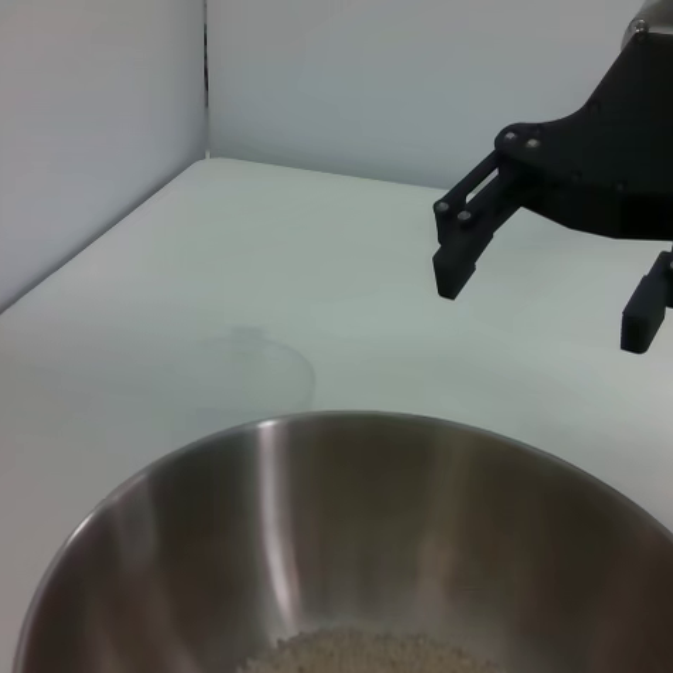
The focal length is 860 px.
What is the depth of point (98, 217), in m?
0.691
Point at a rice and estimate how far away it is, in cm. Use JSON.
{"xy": [339, 652], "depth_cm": 35.1}
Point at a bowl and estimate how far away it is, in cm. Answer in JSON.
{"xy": [282, 527], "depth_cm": 34.9}
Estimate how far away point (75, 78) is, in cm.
62.1
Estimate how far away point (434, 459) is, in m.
0.350
